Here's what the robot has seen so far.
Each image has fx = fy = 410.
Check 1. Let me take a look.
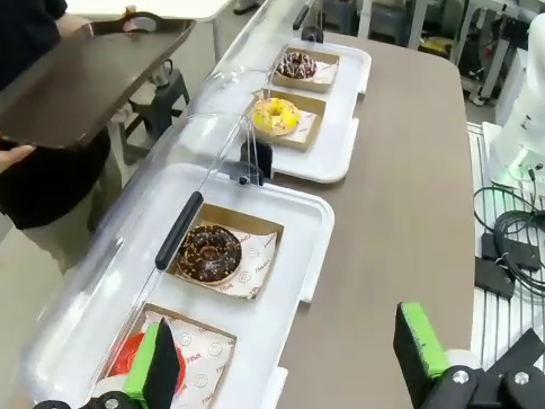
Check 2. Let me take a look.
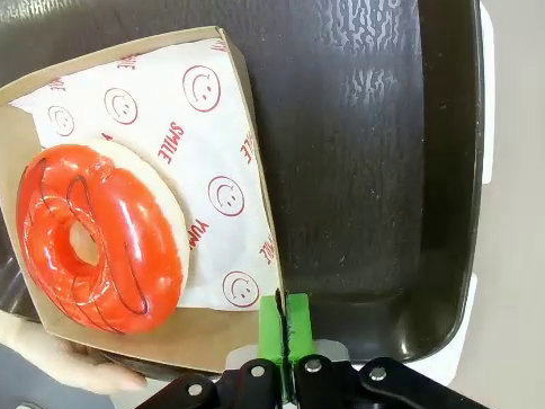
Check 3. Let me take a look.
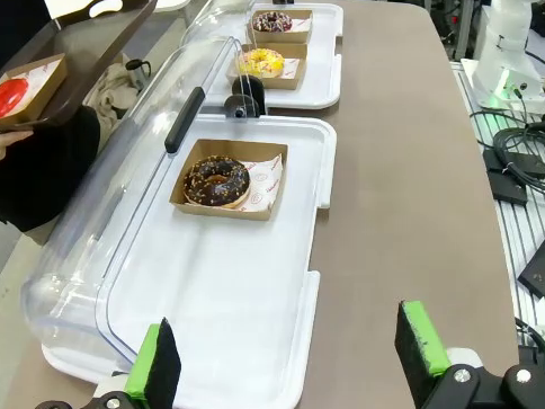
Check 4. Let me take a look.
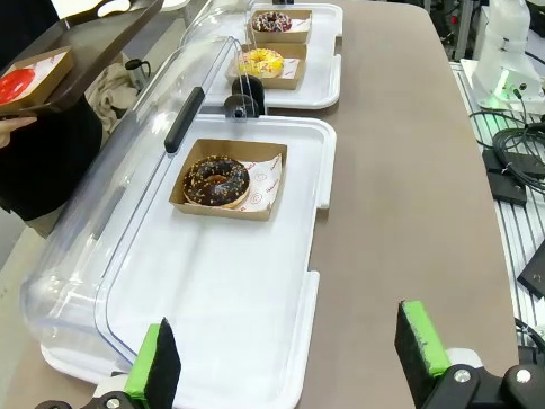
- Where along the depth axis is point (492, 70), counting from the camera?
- 35.2 in.
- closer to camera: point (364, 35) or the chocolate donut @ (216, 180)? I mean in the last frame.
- The chocolate donut @ (216, 180).
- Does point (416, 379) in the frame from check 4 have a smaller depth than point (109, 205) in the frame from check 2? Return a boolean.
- True
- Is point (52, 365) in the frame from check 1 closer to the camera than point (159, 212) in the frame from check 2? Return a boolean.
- False
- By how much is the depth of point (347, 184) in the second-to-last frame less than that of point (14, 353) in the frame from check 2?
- 59.9 in.
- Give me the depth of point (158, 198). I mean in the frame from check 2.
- 6.1 in.
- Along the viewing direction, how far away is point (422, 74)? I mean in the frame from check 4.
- 30.2 in.
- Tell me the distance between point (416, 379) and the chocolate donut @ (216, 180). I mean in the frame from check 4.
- 18.6 in.
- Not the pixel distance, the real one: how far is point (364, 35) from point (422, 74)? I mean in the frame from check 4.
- 7.7 in.
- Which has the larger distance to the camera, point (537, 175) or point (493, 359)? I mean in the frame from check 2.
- Point (493, 359).
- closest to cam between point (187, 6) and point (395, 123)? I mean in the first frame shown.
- Point (395, 123).
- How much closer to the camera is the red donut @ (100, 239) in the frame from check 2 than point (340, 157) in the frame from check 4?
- 18.2 in.
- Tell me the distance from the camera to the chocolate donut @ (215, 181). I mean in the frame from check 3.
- 21.8 in.
